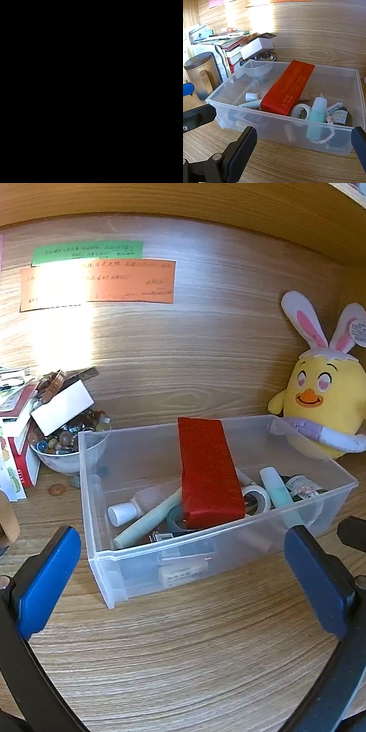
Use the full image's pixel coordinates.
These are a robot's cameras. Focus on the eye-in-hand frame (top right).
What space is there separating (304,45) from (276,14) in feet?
0.41

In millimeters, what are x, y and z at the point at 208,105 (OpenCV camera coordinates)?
(-68, 13, 129)

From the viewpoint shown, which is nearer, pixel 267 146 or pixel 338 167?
pixel 338 167

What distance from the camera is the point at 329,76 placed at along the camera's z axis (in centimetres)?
27.5

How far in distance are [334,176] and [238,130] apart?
19.0cm

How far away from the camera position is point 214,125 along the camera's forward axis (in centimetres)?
28.4

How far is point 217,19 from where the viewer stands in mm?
446

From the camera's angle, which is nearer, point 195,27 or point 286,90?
point 286,90

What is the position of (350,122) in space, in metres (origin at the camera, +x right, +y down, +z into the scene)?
(0.114, 0.049, 0.183)

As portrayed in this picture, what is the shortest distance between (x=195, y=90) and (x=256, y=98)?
7.59 inches

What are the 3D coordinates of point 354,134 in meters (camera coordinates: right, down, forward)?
(0.062, 0.035, 0.092)

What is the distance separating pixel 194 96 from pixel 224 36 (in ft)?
0.68

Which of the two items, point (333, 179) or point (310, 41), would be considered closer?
point (333, 179)

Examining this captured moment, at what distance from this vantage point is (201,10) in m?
0.45

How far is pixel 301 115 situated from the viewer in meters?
0.24

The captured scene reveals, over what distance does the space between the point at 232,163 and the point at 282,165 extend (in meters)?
0.14

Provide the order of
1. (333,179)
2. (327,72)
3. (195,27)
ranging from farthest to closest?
(195,27)
(327,72)
(333,179)

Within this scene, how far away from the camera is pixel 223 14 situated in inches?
16.60

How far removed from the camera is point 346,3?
0.25 metres

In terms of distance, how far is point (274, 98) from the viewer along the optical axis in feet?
0.80

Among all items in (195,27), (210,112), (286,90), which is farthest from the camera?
(195,27)

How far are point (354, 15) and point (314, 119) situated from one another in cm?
27.2

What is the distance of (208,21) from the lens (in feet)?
1.54
